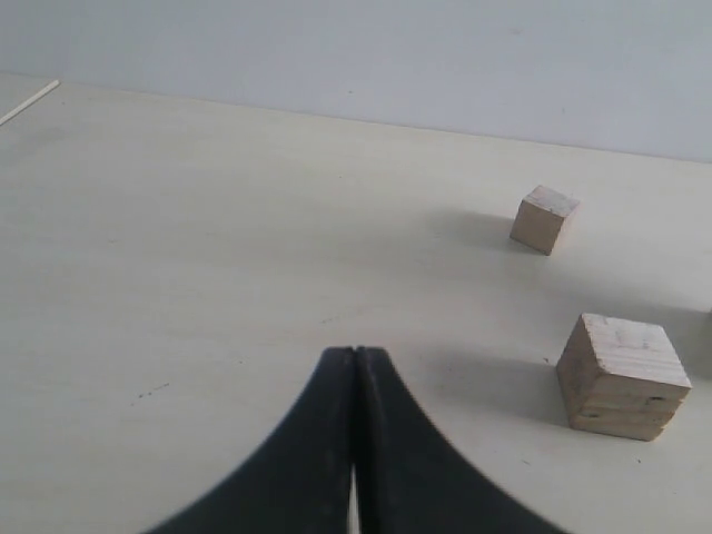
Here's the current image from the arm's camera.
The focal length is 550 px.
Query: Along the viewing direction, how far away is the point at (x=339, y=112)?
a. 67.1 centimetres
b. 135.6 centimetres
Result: a. 67.1 centimetres
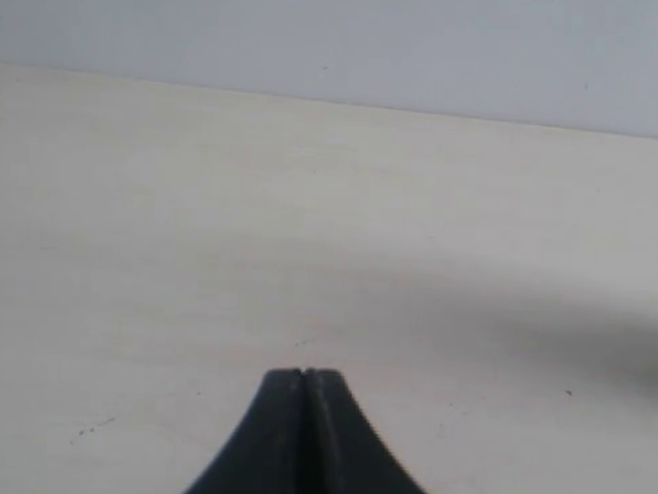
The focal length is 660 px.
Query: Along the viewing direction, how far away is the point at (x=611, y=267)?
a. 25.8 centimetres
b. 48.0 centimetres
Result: b. 48.0 centimetres
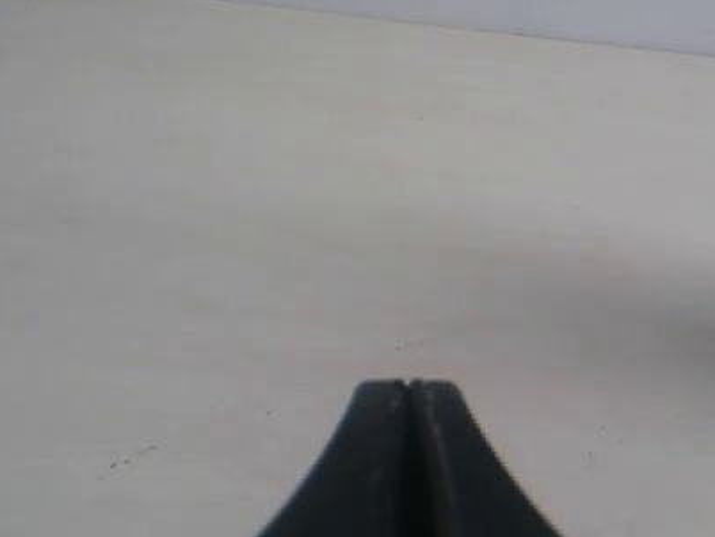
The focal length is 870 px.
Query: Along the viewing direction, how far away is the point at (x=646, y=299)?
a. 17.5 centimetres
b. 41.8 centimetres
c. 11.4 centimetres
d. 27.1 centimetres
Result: b. 41.8 centimetres
